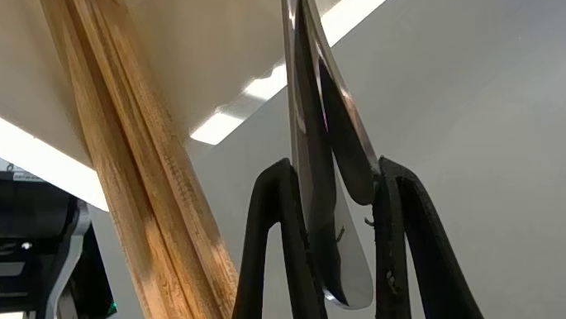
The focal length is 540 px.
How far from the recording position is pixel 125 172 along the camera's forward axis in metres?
0.14

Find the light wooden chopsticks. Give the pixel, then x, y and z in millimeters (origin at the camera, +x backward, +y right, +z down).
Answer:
(137, 175), at (-141, -38, 4)

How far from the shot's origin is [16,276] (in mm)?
663

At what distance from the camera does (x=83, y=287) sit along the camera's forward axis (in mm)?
745

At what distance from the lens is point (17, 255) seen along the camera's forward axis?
0.65 m

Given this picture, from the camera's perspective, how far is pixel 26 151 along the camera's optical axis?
138 millimetres

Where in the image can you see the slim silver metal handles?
(328,175)

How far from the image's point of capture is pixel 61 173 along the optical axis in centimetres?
14.5

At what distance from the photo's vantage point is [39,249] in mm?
659

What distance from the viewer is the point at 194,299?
12.7 cm
